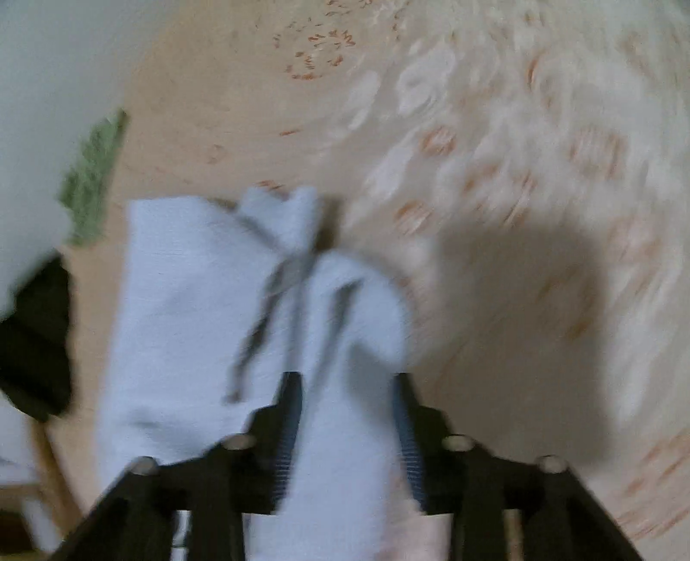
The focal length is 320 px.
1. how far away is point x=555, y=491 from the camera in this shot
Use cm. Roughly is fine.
4 centimetres
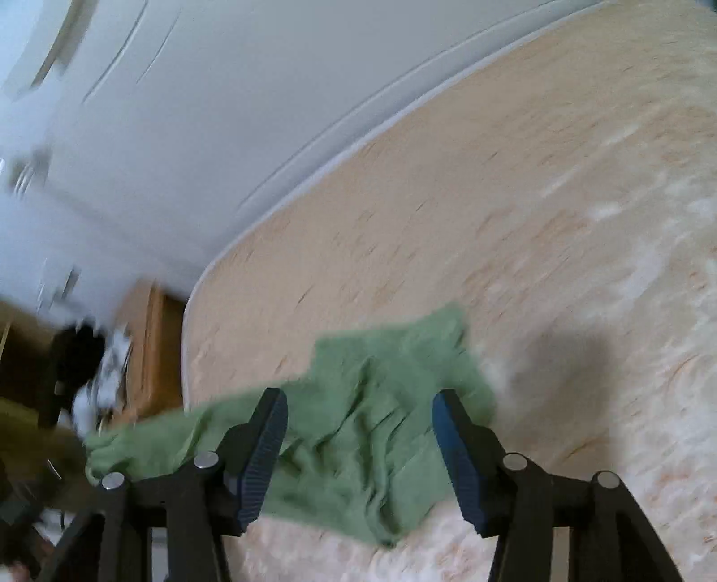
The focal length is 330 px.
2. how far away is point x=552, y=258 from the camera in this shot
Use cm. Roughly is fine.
28 centimetres
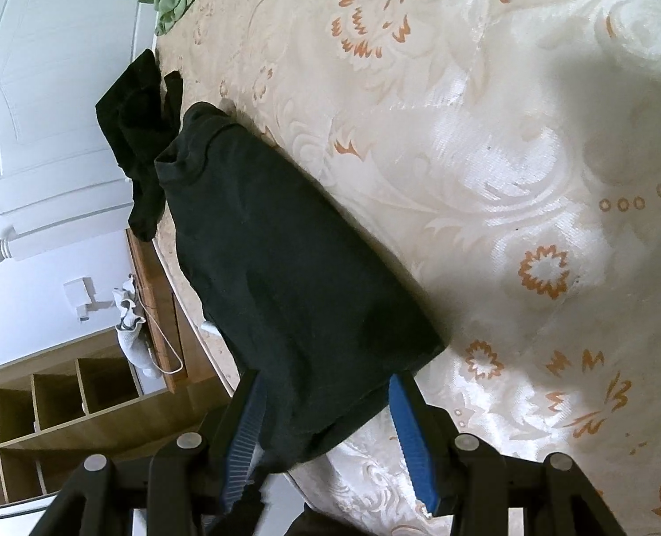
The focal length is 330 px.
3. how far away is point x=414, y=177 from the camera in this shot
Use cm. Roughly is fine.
14 centimetres
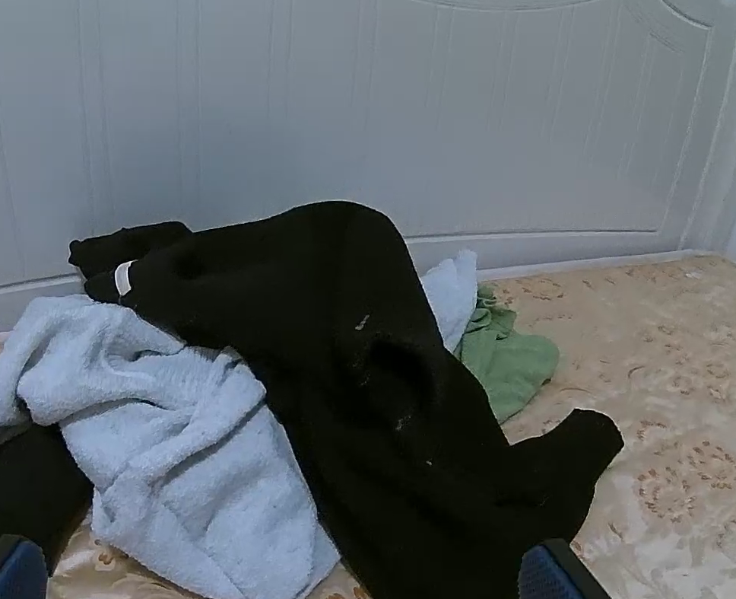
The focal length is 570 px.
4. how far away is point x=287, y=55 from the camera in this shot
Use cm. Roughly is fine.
47 centimetres
